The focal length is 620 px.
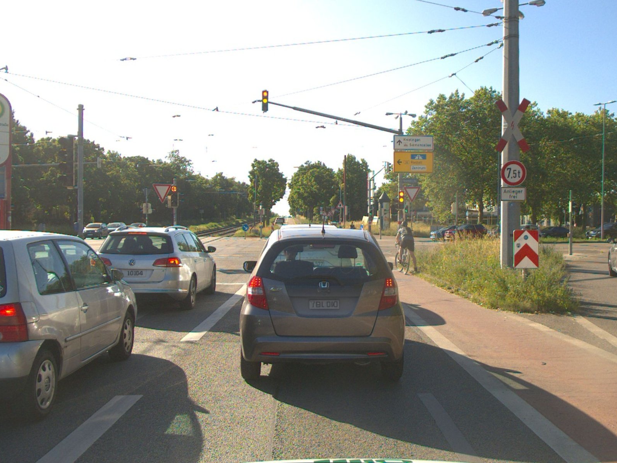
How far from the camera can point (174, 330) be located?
31.0ft

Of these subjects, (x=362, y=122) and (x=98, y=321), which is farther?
(x=362, y=122)

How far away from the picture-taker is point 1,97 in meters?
10.4

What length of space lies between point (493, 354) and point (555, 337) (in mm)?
1820

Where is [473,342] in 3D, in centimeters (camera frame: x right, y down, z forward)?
(227, 146, 852)

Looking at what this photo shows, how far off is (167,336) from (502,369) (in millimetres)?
4522

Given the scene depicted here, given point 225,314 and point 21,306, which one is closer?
point 21,306

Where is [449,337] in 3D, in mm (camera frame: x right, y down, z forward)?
(2029, 1454, 8883)

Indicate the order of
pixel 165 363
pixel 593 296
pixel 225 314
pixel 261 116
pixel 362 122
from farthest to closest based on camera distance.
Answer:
pixel 362 122 > pixel 261 116 > pixel 593 296 > pixel 225 314 > pixel 165 363

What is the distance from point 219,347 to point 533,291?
7.10 metres

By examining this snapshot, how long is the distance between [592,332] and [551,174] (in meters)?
70.7

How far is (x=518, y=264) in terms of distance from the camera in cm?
1270

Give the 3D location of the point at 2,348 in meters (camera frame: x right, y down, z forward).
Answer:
(-2.27, 0.83, 4.71)

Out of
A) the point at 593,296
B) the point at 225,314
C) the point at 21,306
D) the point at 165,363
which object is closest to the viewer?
the point at 21,306

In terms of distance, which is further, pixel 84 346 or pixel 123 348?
pixel 123 348

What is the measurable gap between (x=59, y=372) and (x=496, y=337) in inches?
240

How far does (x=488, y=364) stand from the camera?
23.4ft

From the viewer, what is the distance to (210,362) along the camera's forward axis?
714cm

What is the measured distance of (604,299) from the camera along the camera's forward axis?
14.0 metres

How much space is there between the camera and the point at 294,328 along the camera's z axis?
5.90 meters

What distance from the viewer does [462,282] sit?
15.3m

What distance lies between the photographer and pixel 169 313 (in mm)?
11129

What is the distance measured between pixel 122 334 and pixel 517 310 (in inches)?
309
